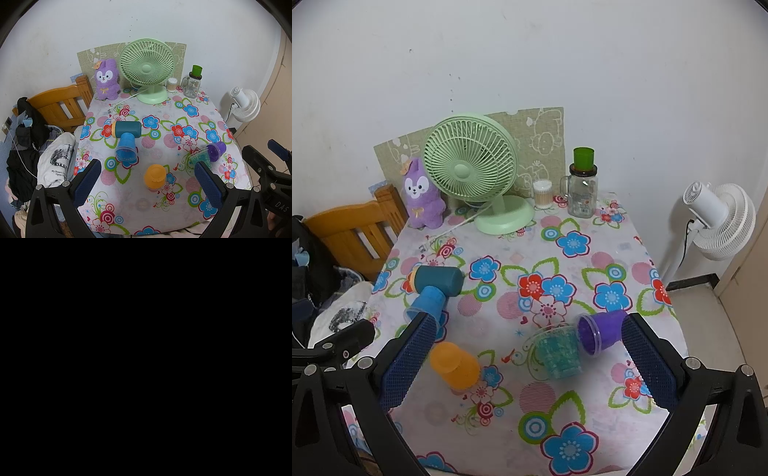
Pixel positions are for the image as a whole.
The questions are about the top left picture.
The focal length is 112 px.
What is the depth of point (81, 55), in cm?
43.7
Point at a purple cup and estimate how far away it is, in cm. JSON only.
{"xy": [216, 151], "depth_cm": 32.8}
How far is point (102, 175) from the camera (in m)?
0.348
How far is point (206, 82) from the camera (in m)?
0.677
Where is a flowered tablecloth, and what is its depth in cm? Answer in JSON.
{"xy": [164, 117], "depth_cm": 51.0}
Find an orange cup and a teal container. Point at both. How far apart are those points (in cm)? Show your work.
Orange cup: at (155, 176), depth ≈ 27.5 cm
Teal container: at (127, 129), depth ≈ 40.5 cm
Offset across the image ≈ 15.3 cm
Depth offset = 40.5 - 27.5 = 13.0 cm
Distance = √(offset across the image² + depth offset²) = √(15.3² + 13.0²) = 20.1 cm
